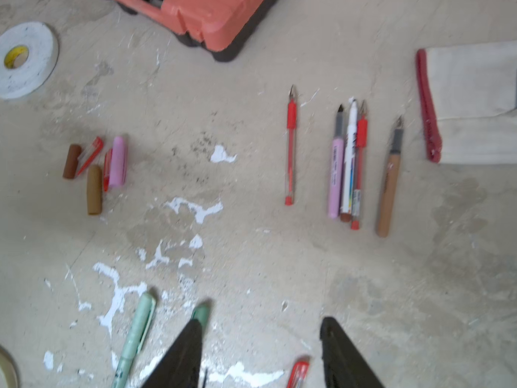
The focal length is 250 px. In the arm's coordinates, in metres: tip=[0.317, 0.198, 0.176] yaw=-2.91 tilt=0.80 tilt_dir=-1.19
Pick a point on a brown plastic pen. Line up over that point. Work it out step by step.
Brown plastic pen: pixel (393, 160)
Where the gripper would land: (282, 300)
Gap right in the image ≈ 0.119 m
Gap up in the image ≈ 0.126 m
Image right, in the arm's axes = (cos(yaw), sin(yaw)) = (cos(-2.91), sin(-2.91)) = (-0.973, -0.230)
Image up, in the arm's axes = (-sin(yaw), cos(yaw)) = (0.230, -0.973)
Move = gap right × image right + gap up × image up = 0.119 × (-0.973, -0.230) + 0.126 × (0.230, -0.973) = (-0.087, -0.150) m
Target = tip + move = (0.317, 0.198) + (-0.087, -0.150) = (0.230, 0.048) m
Distance to move = √((-0.087)² + (-0.150)²) = 0.173 m
Lined up to begin with (within 0.02 m)? 0.173 ≥ 0.02, so no
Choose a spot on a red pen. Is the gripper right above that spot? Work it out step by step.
Red pen: pixel (293, 93)
Where the gripper would land: (282, 300)
Gap right in the image ≈ 0.023 m
Gap up in the image ≈ 0.219 m
Image right, in the arm's axes = (cos(yaw), sin(yaw)) = (cos(-2.91), sin(-2.91)) = (-0.973, -0.230)
Image up, in the arm's axes = (-sin(yaw), cos(yaw)) = (0.230, -0.973)
Move = gap right × image right + gap up × image up = 0.023 × (-0.973, -0.230) + 0.219 × (0.230, -0.973) = (0.028, -0.218) m
Target = tip + move = (0.317, 0.198) + (0.028, -0.218) = (0.345, -0.020) m
Distance to move = √(0.028² + (-0.218)²) = 0.220 m
Lined up (within 0.02 m)? 0.220 ≥ 0.02, so no
